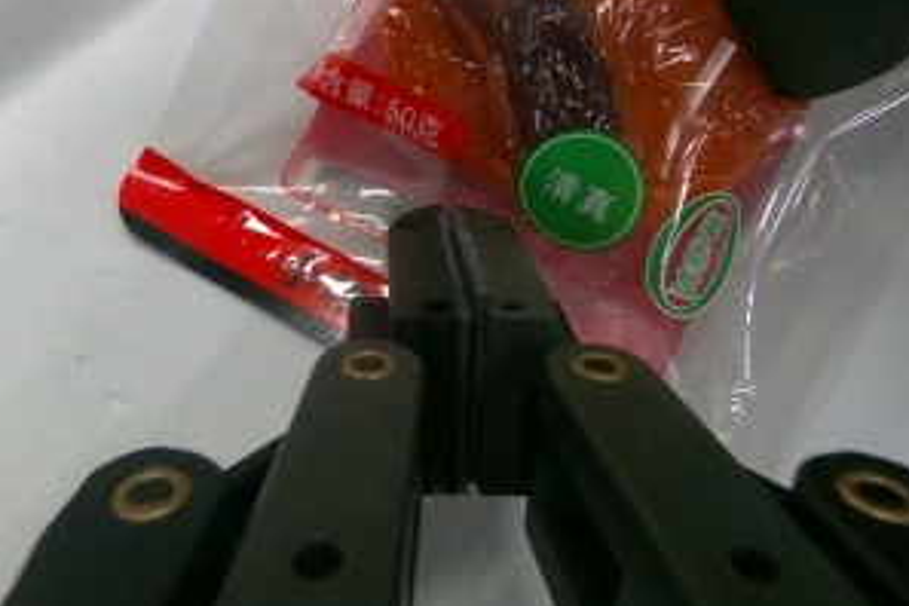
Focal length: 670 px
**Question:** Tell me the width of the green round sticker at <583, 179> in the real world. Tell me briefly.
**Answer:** Probably around 0.7 inches.

